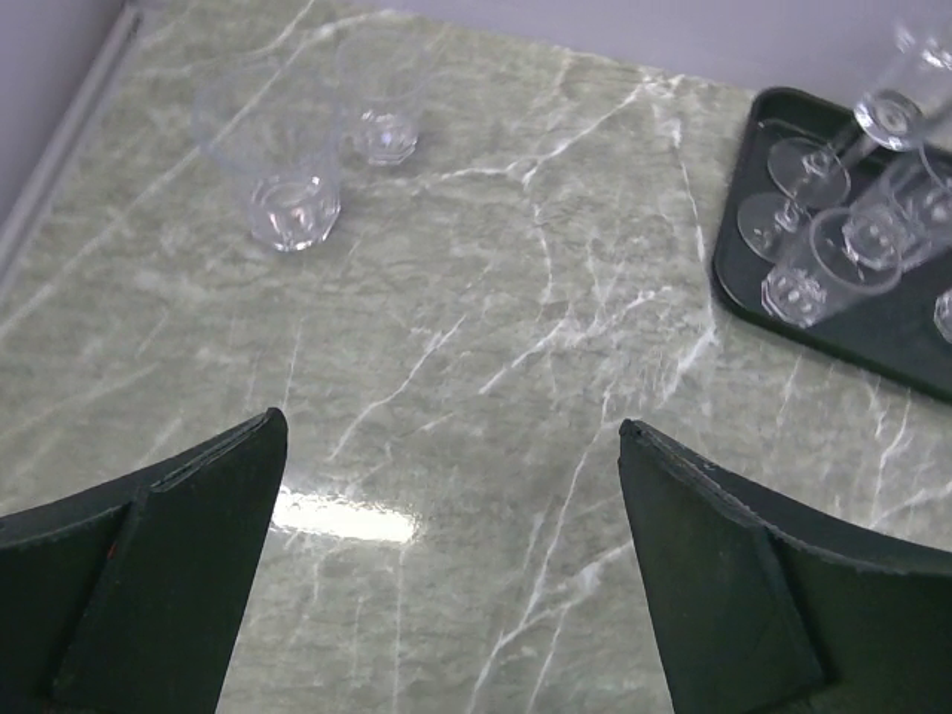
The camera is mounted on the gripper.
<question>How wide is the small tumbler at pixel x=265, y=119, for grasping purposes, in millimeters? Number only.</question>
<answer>97</answer>
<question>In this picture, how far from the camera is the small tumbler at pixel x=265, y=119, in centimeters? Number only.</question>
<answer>44.4</answer>
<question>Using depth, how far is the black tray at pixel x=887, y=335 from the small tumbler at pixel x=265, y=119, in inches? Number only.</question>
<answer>19.8</answer>
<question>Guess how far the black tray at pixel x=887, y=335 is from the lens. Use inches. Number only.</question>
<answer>17.3</answer>
